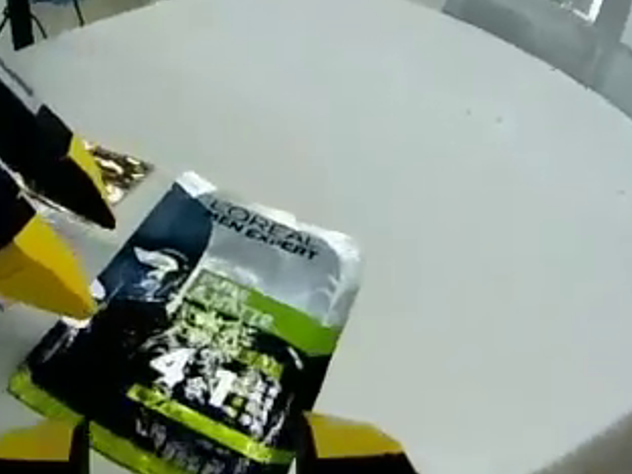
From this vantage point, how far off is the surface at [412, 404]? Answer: The camera is 17.7 cm from the surface at [412, 404].
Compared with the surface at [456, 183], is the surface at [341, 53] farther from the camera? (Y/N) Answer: Y.
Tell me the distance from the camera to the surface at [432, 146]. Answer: I'd say 35.2 cm.
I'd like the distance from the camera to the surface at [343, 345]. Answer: Roughly 19.0 cm.
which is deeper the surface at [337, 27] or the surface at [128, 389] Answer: I'd go with the surface at [337, 27].
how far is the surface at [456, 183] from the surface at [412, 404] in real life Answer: roughly 19.2 cm
